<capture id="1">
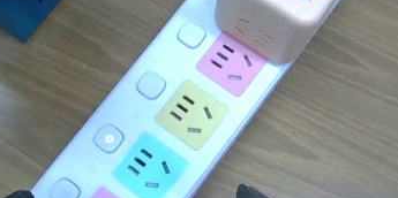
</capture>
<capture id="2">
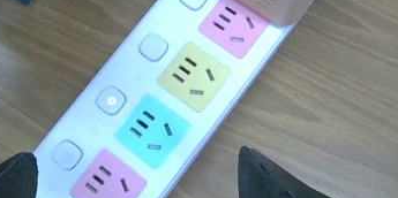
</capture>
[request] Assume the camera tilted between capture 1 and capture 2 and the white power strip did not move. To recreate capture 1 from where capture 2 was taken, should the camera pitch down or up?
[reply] Up.
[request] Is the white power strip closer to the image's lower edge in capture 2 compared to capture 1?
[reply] No.
